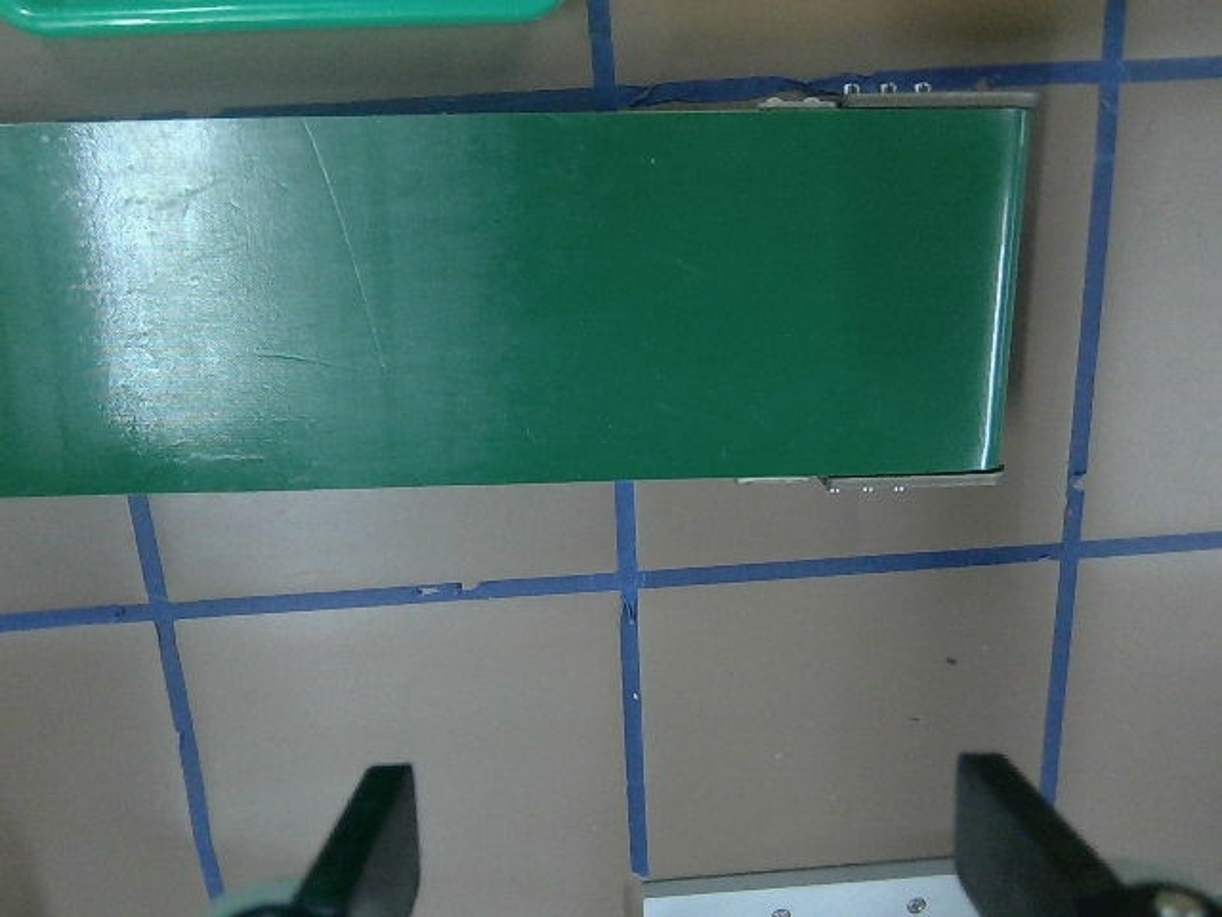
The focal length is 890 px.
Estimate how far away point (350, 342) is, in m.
0.364
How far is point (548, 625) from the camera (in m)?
0.477
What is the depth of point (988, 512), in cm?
46.9
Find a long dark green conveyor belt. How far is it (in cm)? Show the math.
Pixel: (260, 304)
Endpoints: (511, 116), (517, 481)
Apparent size = √((517 - 511)² + (481 - 116)²) = 365 px
Actual size ≈ 14.6 cm
Distance from the camera = focal length · actual size / apparent size = 890 · 14.6 / 365 = 35.6 cm
